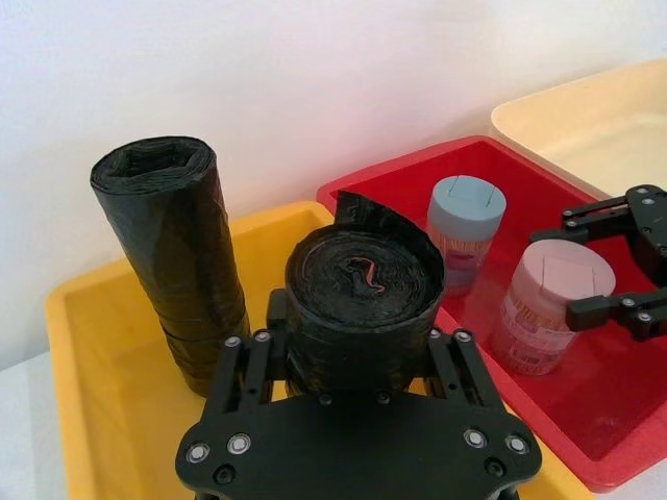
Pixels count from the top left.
Could you figure out which of the surface at (476, 163) and the surface at (100, 64) is farther away? -> surface at (476, 163)
Please tell me the depth of the surface at (116, 190) as seen from the camera. [cm] Number only. -> 15.1
How much extra depth does the surface at (543, 266) have over the surface at (163, 177)? [cm] Number only. -> 7.6
Camera-to-surface at (100, 24) range? [cm] Number only. -> 19.6
What depth does the camera see the surface at (359, 165) at? [cm] Number only. -> 36.2
I'm wondering how far the surface at (359, 165) is from the surface at (163, 177). [cm] Number only. -> 23.0
